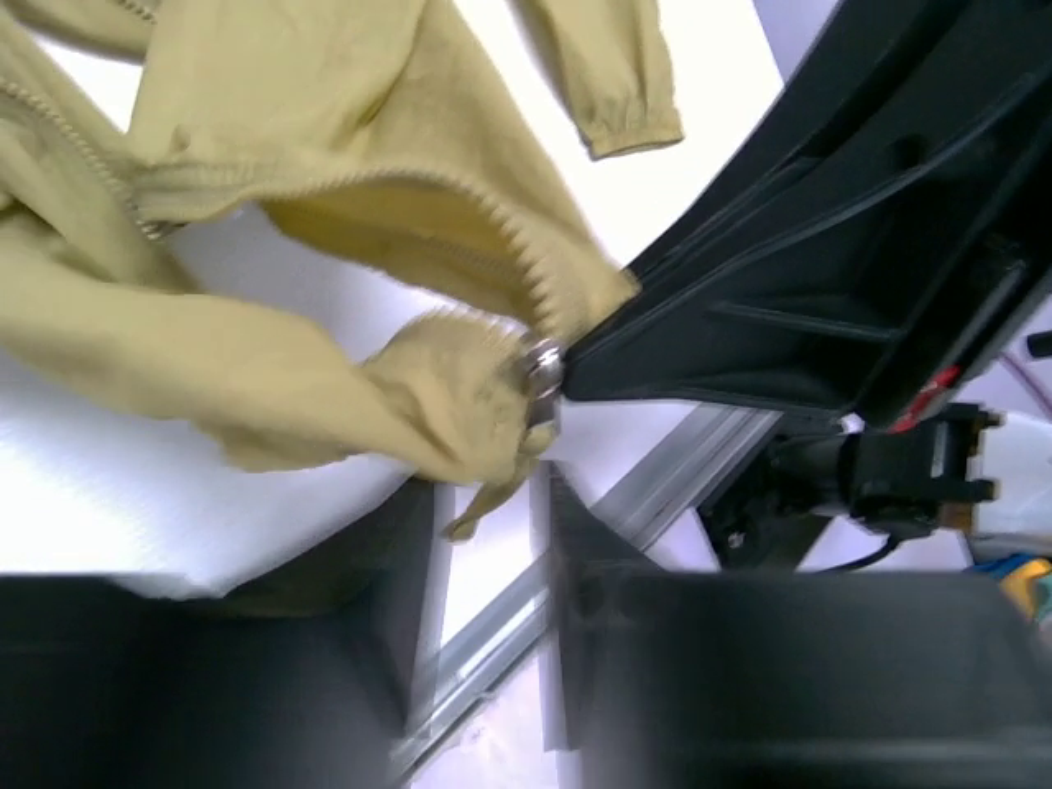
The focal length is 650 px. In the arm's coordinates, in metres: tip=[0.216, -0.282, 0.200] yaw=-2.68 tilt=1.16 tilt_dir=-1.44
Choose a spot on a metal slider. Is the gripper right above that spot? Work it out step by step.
Metal slider: pixel (541, 370)
Spot straight below the gripper: (490, 473)
Gap right in the image: about 0.003 m
Gap up in the image: about 0.022 m
Image right, in the arm's axes = (cos(yaw), sin(yaw)) = (cos(-2.68), sin(-2.68)) = (-0.895, -0.445)
Image up, in the arm's axes = (-sin(yaw), cos(yaw)) = (0.445, -0.895)
Move = gap right * image right + gap up * image up = 0.003 * (-0.895, -0.445) + 0.022 * (0.445, -0.895) = (0.007, -0.021) m
New position = tip + move = (0.216, -0.282) + (0.007, -0.021) = (0.223, -0.303) m
Distance to move = sqrt(0.007^2 + (-0.021)^2) = 0.022 m
Lined up (within 0.02 m)? 0.022 >= 0.02, so no
